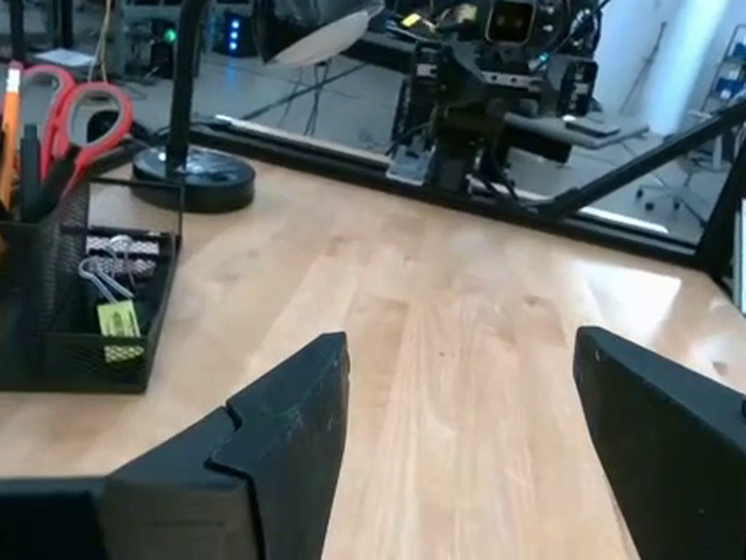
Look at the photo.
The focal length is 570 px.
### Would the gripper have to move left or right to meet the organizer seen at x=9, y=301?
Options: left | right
left

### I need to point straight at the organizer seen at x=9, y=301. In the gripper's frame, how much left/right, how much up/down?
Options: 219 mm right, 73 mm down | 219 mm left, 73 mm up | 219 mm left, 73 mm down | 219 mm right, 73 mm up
219 mm left, 73 mm down

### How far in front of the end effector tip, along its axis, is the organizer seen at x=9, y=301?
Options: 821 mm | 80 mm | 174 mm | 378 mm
174 mm

